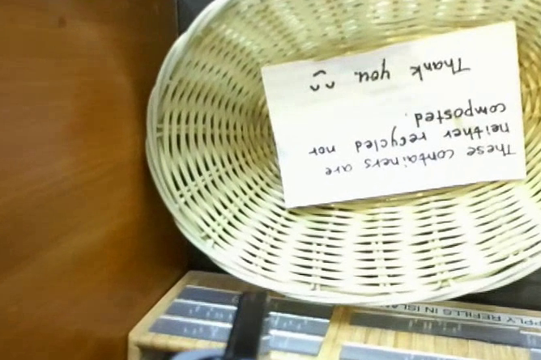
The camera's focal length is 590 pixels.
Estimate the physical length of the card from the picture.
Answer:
approximately 126 millimeters
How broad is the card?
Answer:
approximately 75 millimeters
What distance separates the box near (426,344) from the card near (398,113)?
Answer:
approximately 119 millimeters
